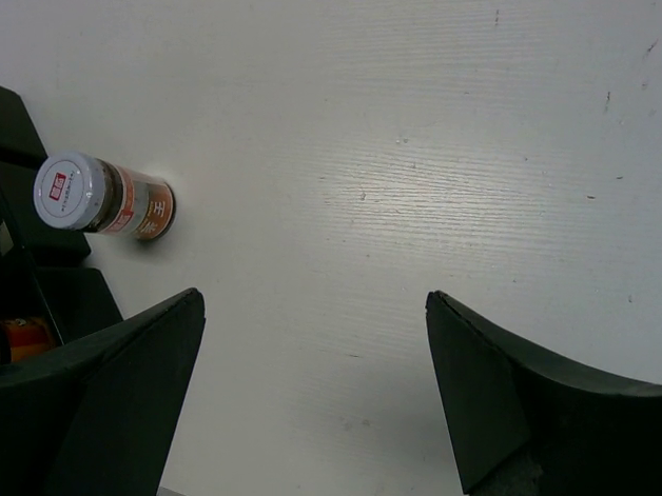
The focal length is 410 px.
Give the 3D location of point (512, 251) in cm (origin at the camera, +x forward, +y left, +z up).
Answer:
(30.1, -13.3, -0.2)

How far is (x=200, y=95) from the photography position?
39.6 cm

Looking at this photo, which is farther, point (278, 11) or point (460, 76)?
point (278, 11)

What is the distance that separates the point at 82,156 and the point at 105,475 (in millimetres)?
292

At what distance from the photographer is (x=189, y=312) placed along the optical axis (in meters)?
0.134

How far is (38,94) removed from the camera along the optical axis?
1.525 feet

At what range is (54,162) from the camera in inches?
12.52

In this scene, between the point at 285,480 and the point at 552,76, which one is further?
the point at 285,480

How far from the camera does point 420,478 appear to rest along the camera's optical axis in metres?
0.308

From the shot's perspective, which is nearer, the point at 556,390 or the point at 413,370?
the point at 556,390

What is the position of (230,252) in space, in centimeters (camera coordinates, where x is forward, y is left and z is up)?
(37.3, 9.1, -0.4)

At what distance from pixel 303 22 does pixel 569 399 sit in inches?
15.19

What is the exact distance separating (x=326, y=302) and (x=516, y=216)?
0.527ft

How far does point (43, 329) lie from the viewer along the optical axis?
0.351 metres

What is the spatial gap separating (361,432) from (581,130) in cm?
28.0

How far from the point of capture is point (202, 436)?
367 mm

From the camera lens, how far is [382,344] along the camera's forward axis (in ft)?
1.065

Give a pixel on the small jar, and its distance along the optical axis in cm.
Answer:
(100, 196), 31.3 cm
